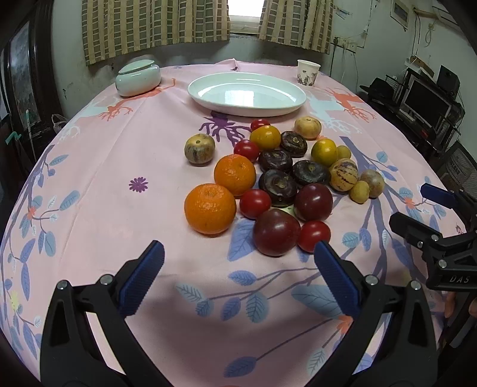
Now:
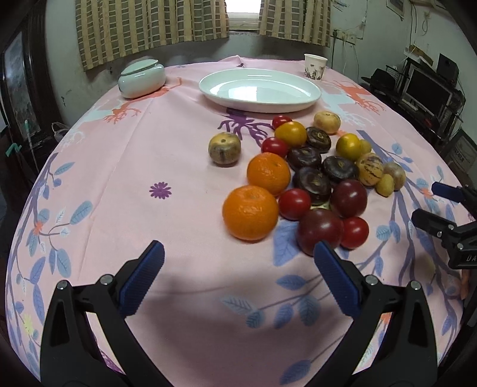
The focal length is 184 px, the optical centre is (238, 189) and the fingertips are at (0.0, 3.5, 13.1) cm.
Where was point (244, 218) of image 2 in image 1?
[199, 213]
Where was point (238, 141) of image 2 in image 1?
[212, 142]
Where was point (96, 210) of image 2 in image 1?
[82, 199]
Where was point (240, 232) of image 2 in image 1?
[197, 226]
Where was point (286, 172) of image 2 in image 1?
[251, 174]
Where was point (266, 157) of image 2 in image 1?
[232, 158]
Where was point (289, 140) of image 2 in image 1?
[262, 143]
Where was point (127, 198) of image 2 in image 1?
[110, 191]
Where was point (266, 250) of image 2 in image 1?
[222, 245]
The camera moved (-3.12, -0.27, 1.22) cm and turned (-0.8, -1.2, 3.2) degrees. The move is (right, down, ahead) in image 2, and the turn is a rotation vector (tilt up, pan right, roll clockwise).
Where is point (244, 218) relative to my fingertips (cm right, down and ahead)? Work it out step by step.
In image 1: (199, 213)
Lens distortion: small
Without the rotation = (199, 213) rotated by (0.8, 1.2, -3.2) degrees = (204, 212)
Disparity in x = 204 − 244 = -40 px
Pixels from centre = 204 − 238 = -34 px
Depth = (focal length × move right − pixels from centre × move ahead) ÷ disparity = (184 × (-3.12) − (-34) × 1.22) ÷ (-40) = (-574.08 − (-41.48)) ÷ (-40) = -532.6 ÷ (-40) = 13.3 cm
Right of the camera = (x − centre x) × depth ÷ focal length = (244 − 238) × 13.3 ÷ 184 = 0.4 cm
Down from the camera = (y − centre y) × depth ÷ focal length = (218 − 189) × 13.3 ÷ 184 = 2.1 cm
From the fingertips = (right, down, depth) − fingertips = (0.4, 2.1, 13.3) − (0.0, 3.5, 13.1) = (0.4, -1.4, 0.2) cm
Between the fingers? maybe
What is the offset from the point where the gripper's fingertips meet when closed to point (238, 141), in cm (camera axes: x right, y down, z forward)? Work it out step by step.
In image 1: (212, 142)
Lens distortion: small
Without the rotation = (212, 142) rotated by (0.8, 1.2, -3.2) degrees = (213, 141)
Disparity in x = 213 − 238 = -25 px
Pixels from centre = 213 − 238 = -25 px
Depth = (focal length × move right − pixels from centre × move ahead) ÷ disparity = (184 × (-3.12) − (-25) × 1.22) ÷ (-25) = (-574.08 − (-30.5)) ÷ (-25) = -543.58 ÷ (-25) = 21.7 cm
Right of the camera ≈ -0.1 cm
Down from the camera ≈ -5.8 cm
From the fingertips = (right, down, depth) − fingertips = (-0.1, -5.8, 21.7) − (0.0, 3.5, 13.1) = (-0.1, -9.3, 8.6) cm
Between the fingers? no
